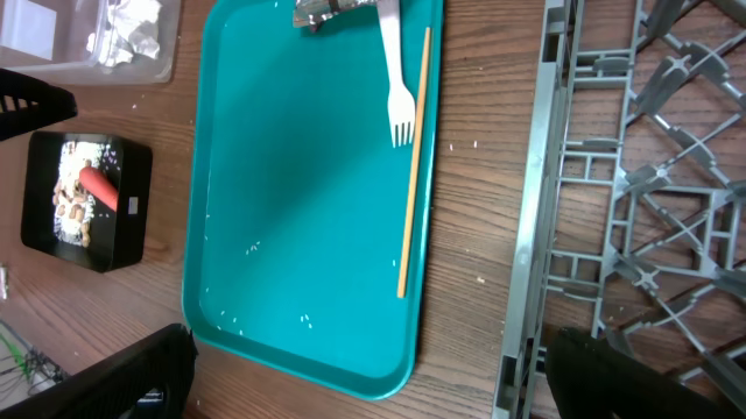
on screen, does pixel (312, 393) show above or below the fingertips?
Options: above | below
below
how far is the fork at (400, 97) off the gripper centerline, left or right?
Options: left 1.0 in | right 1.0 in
right 1.0 in
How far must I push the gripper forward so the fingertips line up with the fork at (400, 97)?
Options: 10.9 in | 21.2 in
10.9 in
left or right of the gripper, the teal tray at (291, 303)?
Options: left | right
left
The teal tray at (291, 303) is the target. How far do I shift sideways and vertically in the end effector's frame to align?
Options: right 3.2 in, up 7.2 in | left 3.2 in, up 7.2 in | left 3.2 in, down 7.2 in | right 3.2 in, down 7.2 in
left 3.2 in, down 7.2 in
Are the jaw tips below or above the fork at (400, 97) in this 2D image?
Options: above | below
below
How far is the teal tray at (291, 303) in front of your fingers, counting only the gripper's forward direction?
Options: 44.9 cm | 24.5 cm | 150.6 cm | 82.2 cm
24.5 cm
